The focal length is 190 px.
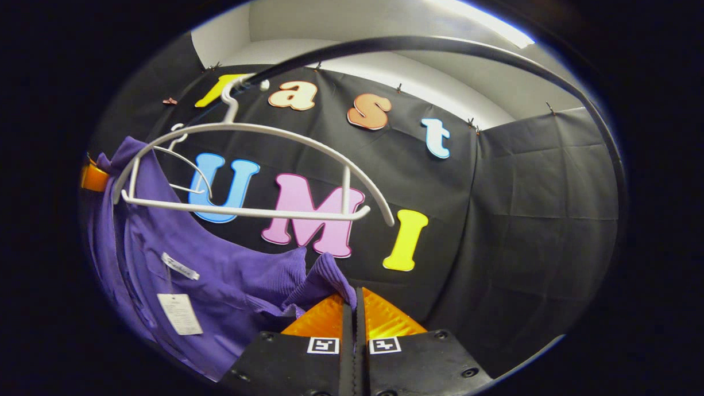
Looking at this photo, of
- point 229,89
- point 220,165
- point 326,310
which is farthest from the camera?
point 220,165

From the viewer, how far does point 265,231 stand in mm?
603

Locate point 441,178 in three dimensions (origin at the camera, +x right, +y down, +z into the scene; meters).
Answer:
(0.449, -0.114, 0.843)

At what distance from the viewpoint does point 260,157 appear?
678 mm

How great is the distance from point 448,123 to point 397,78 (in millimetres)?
668

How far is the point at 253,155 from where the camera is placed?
66.9 centimetres

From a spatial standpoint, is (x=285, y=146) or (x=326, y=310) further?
(x=285, y=146)

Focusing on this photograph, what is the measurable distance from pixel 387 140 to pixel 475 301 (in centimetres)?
98.6

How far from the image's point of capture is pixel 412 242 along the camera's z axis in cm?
74.2

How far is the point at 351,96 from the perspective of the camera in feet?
2.642

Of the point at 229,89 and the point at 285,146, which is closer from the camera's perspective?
the point at 229,89

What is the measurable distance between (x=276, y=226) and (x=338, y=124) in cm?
55.6

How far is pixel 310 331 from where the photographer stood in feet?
0.231

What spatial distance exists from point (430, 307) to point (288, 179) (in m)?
0.963

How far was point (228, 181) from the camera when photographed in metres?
0.628

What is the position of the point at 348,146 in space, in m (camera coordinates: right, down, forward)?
(-0.016, -0.250, 0.758)

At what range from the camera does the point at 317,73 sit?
0.804 m

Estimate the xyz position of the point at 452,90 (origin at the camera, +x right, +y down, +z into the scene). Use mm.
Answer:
(997, -1236, 1334)

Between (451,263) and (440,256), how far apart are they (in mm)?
98

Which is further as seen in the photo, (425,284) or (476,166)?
(476,166)

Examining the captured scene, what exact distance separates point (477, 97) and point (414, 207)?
196.6cm

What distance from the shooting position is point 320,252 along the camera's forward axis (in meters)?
0.634

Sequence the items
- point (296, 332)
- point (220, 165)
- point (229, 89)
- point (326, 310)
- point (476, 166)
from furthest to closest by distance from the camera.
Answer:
point (476, 166) → point (220, 165) → point (229, 89) → point (326, 310) → point (296, 332)
